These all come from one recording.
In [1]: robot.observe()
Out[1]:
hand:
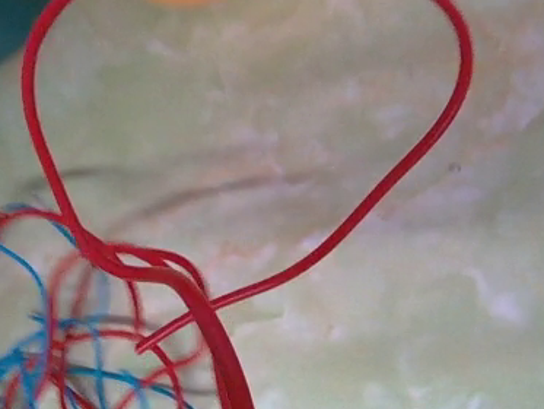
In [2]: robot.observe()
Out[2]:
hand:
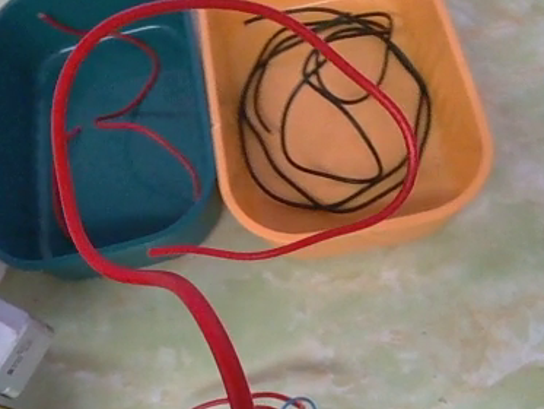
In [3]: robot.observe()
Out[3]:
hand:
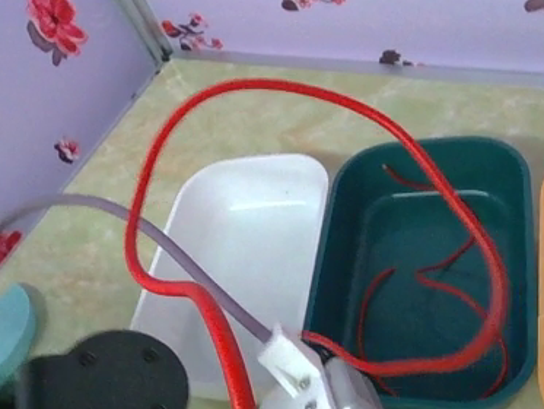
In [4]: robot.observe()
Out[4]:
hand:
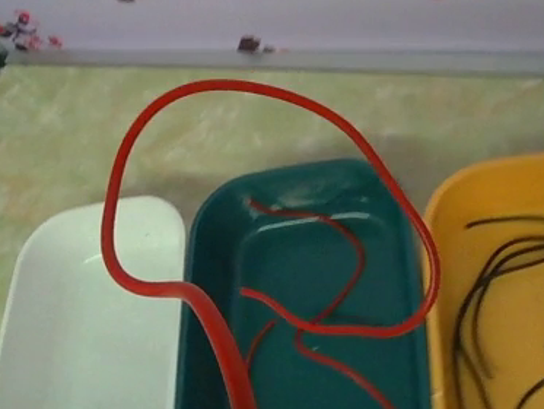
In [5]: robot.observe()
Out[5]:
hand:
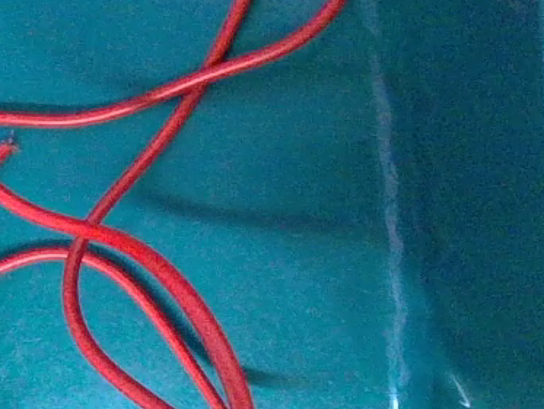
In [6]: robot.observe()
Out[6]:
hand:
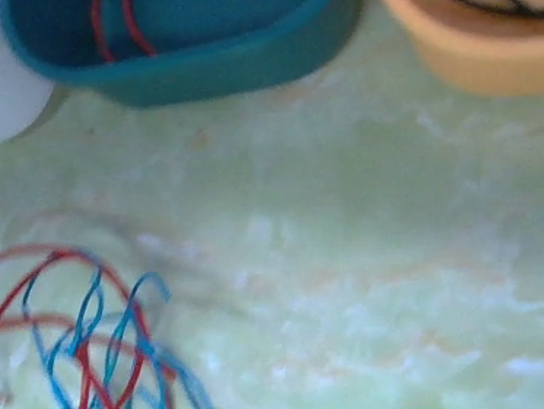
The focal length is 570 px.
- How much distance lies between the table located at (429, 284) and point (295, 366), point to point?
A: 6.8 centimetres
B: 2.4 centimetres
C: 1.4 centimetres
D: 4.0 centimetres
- A
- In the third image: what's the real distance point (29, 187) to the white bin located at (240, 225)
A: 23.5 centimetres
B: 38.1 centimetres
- B
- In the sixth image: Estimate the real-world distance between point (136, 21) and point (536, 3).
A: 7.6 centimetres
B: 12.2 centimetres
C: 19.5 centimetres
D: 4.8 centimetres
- C
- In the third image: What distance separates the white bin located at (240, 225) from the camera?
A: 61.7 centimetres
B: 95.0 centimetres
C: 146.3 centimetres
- A
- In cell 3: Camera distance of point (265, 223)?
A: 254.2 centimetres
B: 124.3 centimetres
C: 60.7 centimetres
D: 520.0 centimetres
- C
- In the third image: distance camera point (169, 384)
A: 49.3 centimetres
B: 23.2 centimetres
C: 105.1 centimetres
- B
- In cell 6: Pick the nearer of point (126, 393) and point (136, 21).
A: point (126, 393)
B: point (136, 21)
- A
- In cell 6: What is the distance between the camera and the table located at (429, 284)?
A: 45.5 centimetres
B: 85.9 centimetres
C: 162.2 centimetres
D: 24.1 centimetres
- D
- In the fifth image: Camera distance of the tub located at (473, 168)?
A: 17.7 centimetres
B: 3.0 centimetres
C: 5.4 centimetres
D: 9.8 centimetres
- D
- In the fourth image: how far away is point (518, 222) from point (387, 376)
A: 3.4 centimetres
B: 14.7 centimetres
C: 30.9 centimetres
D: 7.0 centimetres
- B
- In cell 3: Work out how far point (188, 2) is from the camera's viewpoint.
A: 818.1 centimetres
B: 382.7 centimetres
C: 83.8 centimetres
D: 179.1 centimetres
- C
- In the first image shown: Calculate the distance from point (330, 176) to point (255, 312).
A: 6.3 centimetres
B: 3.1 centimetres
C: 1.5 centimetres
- A
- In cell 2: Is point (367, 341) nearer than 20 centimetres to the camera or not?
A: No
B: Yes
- A
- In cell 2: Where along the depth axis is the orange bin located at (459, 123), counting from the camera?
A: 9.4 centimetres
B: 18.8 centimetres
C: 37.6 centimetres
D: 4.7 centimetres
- C
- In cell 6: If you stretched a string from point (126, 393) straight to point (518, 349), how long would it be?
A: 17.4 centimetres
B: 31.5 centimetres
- A
